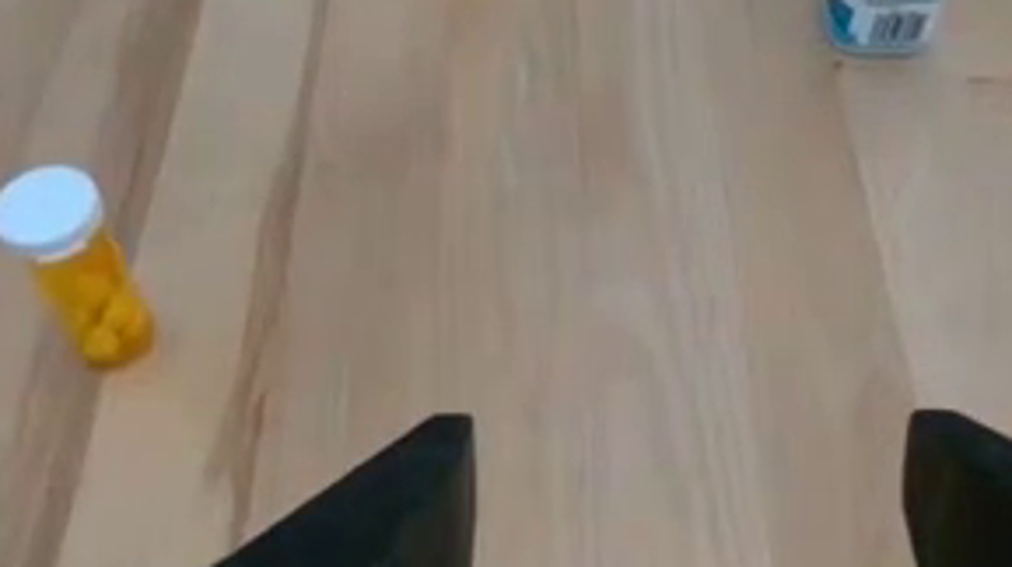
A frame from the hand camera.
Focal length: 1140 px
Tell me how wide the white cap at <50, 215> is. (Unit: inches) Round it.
1 inch
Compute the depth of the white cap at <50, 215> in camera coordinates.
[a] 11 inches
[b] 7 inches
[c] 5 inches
a
